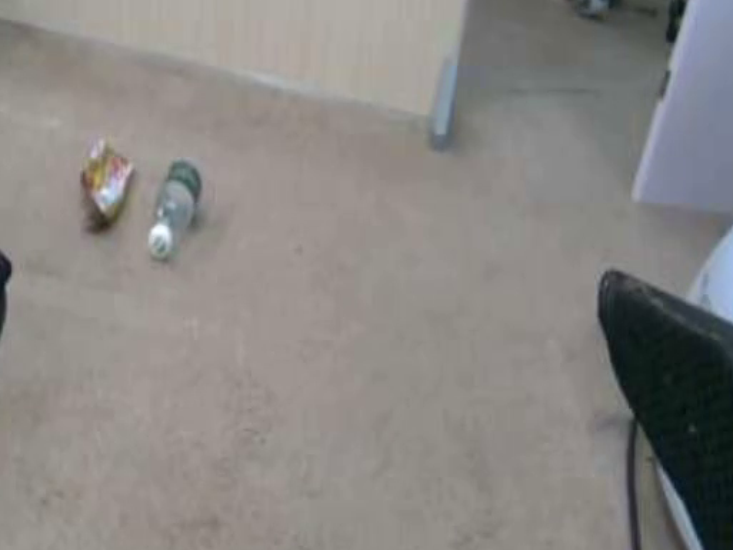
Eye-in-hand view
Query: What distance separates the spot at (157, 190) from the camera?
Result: Maybe 113.4cm.
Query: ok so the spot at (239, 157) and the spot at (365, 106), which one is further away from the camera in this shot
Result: The spot at (365, 106) lies farther out.
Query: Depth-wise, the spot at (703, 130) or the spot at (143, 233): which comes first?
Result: I'd say the spot at (143, 233).
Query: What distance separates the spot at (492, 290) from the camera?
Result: About 110.4cm from the camera.
